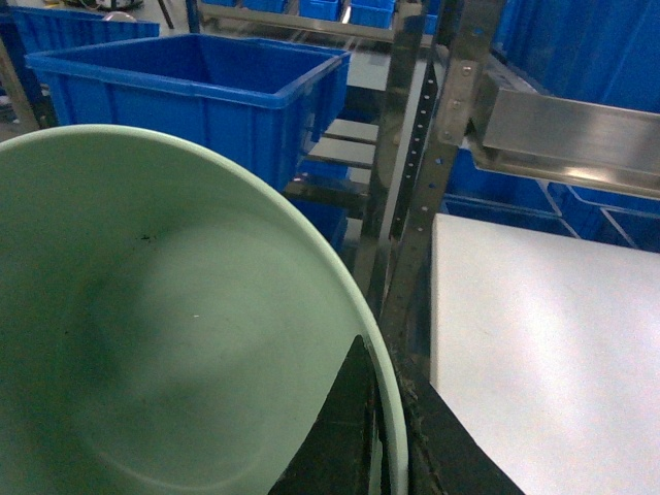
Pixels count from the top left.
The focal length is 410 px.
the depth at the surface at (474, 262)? 548 mm
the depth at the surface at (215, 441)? 119 mm
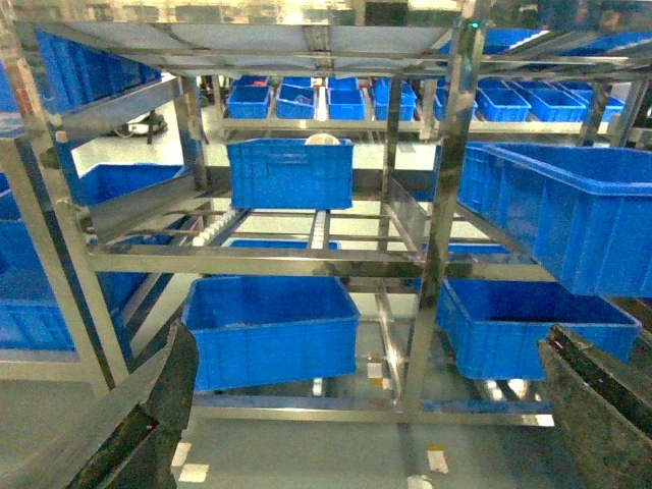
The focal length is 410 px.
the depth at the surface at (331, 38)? 702 mm
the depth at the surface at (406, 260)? 739 mm
